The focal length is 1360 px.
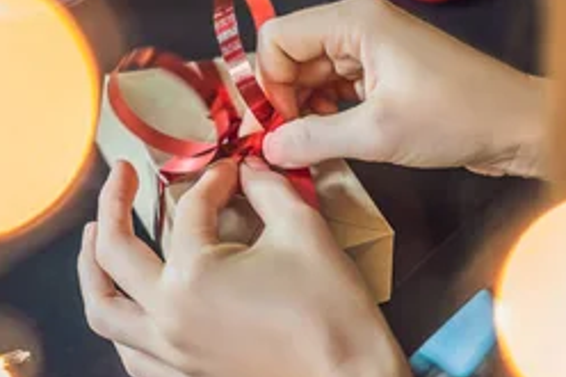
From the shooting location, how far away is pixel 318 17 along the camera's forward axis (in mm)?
703

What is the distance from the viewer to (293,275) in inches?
24.7

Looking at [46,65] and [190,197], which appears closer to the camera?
[190,197]

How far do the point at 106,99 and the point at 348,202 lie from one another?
5.6 inches

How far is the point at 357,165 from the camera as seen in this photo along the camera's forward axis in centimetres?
72

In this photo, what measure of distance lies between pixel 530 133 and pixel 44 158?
26 centimetres

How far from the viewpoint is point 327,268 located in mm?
626

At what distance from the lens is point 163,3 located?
2.71 feet

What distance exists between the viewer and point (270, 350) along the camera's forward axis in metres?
0.62

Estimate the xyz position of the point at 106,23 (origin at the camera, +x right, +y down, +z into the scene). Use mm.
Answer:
(-107, -100, 819)

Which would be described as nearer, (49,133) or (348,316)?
(348,316)

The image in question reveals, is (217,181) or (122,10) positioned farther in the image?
(122,10)

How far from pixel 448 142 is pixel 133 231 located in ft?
0.54

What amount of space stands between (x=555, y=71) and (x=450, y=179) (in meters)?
0.22

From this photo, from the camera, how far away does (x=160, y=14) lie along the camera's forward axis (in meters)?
0.82

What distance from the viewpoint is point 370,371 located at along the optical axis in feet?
2.03

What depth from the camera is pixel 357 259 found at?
67cm

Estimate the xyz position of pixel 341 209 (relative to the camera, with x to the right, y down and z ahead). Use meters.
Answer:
(0.03, 0.01, 0.67)

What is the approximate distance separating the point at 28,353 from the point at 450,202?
0.75 ft

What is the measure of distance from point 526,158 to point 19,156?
10.6 inches

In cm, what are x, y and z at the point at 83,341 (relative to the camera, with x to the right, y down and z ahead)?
(-10, 8, 66)
